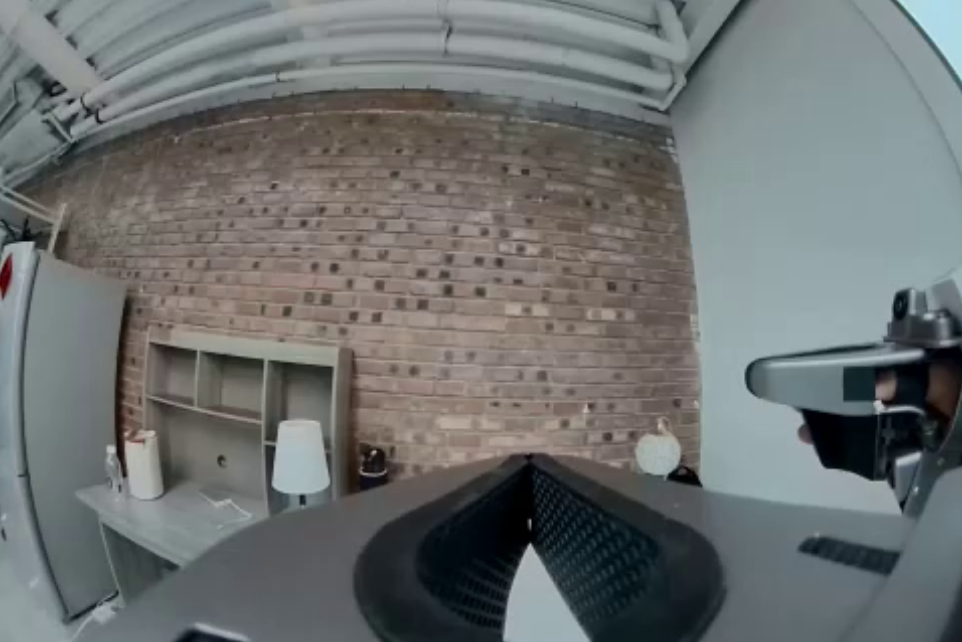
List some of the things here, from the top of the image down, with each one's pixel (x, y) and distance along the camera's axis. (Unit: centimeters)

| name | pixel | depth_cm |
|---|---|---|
| white round object | [659, 453] | 79.0 |
| white table lamp | [300, 465] | 62.0 |
| small black object | [373, 469] | 81.9 |

